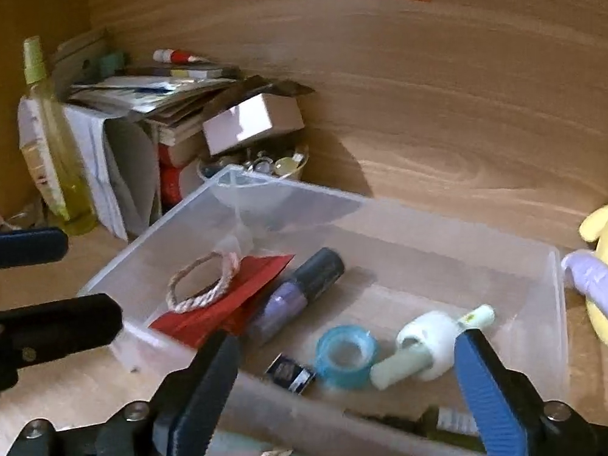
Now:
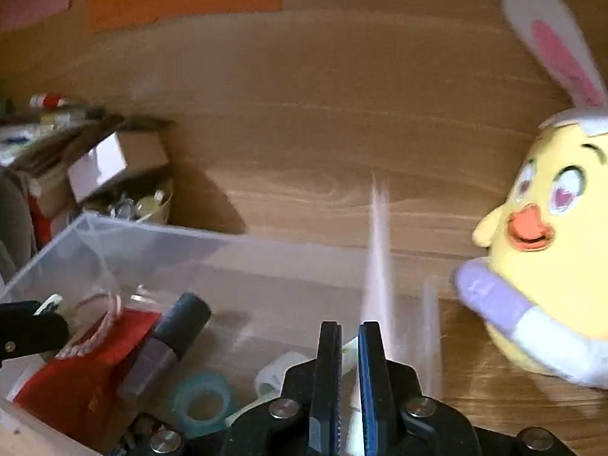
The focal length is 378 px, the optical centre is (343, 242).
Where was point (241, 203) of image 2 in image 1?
[373, 173]
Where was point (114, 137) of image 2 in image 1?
[259, 98]
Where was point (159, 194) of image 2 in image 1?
[298, 156]
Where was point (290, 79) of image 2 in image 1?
[433, 65]
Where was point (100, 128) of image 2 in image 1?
[243, 87]
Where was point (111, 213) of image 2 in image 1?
[250, 169]
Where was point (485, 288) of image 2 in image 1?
[598, 277]
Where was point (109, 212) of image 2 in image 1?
[248, 167]
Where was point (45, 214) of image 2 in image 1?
[174, 163]
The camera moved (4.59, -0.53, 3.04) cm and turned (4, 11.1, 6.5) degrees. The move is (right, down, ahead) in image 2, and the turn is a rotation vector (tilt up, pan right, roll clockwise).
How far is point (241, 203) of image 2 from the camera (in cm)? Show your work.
Same point in image 1: (373, 173)
Lens distortion: small
Without the rotation = (373, 173) rotated by (-4, -11.1, -6.5) degrees = (293, 201)
Shift in x = 293 - 241 = 52 px
Pixels from centre = 293 - 343 = -50 px
Depth = (focal length * move right - pixels from centre * move ahead) / shift = (378 * 4.59 - (-50) * 3.04) / 52 = (1735.02 - (-152)) / 52 = 1887.02 / 52 = 36.3 cm
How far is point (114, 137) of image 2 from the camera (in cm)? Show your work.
Same point in image 1: (259, 98)
Lens distortion: too large to triangulate
Depth: about 26.2 cm
